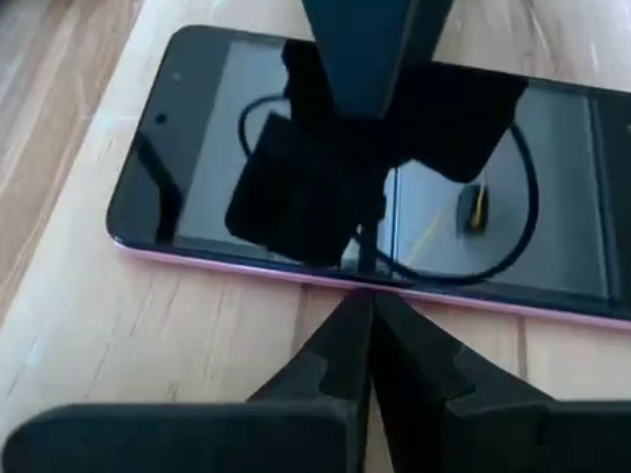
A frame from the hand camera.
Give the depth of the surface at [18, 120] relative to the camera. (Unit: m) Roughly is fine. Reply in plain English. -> Maybe 0.13 metres.
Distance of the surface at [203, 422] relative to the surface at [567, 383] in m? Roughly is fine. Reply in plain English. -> Around 0.10 metres, point to point.
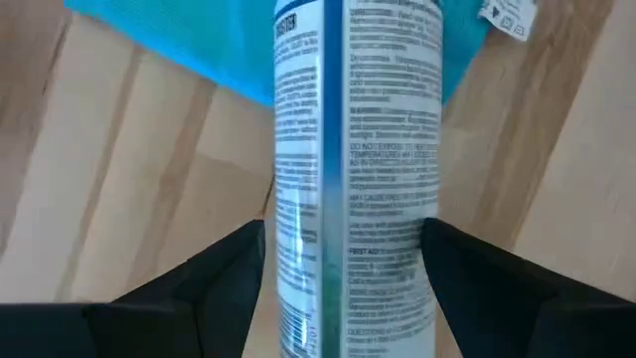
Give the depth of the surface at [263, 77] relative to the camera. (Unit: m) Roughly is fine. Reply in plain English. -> Maybe 0.16 metres.
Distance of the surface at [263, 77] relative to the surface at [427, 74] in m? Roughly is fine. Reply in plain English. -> Around 0.08 metres, point to point.
